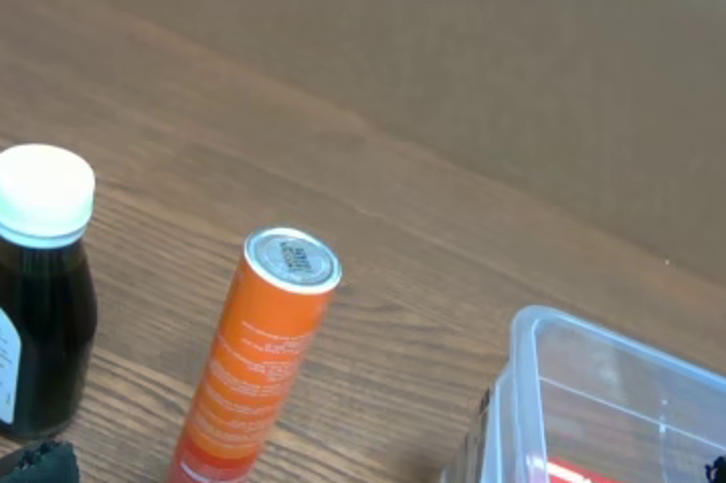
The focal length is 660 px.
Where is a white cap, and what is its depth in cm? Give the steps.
Location: (43, 176)
Endpoints: (35, 248), (44, 147)
Size in pixels = sqrt((44 - 35)^2 + (248 - 147)^2) = 101 px
Real size: about 3.3 cm
Distance from the camera = focal length * real size / size in pixels = 660 * 3.3 / 101 = 21.6 cm
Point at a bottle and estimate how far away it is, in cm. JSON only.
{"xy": [29, 310], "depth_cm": 21.5}
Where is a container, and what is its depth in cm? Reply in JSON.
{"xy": [599, 405], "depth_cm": 30.0}
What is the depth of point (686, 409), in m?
0.293
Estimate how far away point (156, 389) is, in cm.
29.6
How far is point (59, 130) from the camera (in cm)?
41.9
